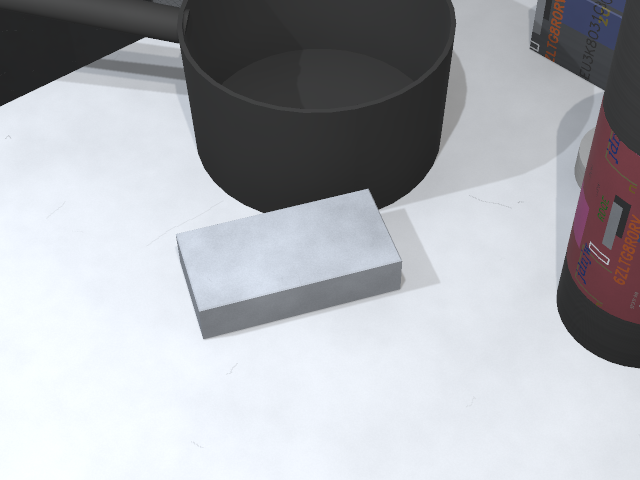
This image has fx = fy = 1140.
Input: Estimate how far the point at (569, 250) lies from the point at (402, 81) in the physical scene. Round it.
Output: 0.21 m
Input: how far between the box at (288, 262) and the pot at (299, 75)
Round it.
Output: 0.19 m
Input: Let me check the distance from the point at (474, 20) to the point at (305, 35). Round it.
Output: 0.13 m
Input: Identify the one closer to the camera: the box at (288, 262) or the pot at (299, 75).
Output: The box
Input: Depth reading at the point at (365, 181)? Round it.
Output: 0.70 m
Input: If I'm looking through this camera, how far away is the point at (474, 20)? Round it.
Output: 0.84 m
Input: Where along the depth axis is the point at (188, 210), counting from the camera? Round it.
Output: 0.72 m
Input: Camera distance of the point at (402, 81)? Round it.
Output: 0.79 m
